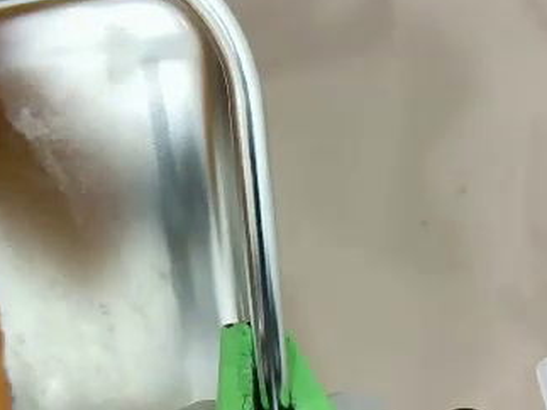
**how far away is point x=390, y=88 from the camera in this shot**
29.1 centimeters.

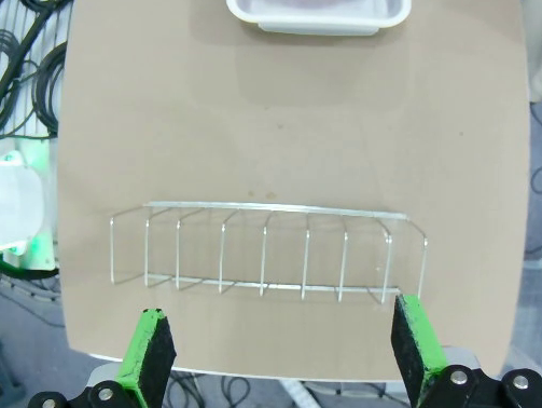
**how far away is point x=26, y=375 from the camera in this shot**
155.0 centimeters.

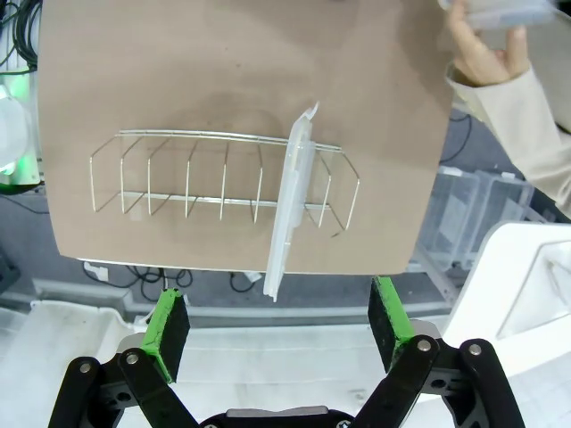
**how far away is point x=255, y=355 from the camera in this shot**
154.4 centimeters.

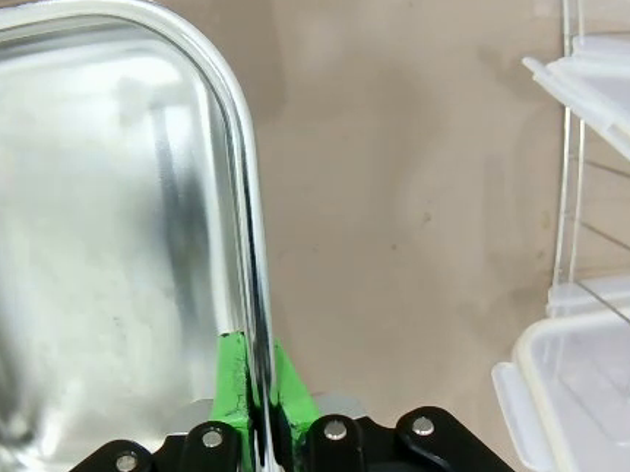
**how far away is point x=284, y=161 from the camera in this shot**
29.5 centimeters.

